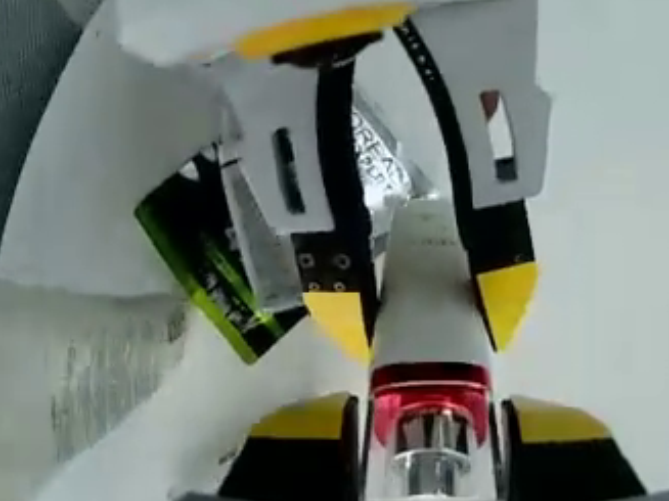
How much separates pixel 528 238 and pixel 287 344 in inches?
6.64

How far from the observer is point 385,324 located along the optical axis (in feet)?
0.460

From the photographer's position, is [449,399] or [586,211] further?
[586,211]

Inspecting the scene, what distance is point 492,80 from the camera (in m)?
0.101

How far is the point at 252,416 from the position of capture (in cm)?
24.9

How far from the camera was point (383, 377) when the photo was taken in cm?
12.0

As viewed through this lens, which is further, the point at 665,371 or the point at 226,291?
the point at 665,371

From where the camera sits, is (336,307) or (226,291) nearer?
(336,307)

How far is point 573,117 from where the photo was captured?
0.280 meters

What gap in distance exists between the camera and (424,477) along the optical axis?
90 mm

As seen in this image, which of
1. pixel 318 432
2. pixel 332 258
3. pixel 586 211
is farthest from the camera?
pixel 586 211

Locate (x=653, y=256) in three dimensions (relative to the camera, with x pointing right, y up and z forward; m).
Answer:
(0.258, -0.011, 0.284)

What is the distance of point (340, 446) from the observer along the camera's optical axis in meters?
0.085

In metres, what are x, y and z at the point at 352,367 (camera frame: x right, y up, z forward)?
(0.009, -0.071, 0.256)

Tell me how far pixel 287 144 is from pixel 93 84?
0.211m

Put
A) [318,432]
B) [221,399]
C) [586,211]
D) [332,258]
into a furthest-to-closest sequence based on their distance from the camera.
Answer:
1. [586,211]
2. [221,399]
3. [332,258]
4. [318,432]

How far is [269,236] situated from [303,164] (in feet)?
0.334

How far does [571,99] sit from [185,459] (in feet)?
1.240

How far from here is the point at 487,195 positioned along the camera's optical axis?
0.388 ft

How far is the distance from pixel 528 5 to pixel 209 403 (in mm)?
256

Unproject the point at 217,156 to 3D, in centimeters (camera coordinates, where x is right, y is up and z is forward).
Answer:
(-7.3, 5.5, 25.2)

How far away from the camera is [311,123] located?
117mm

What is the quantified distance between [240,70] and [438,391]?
103 millimetres
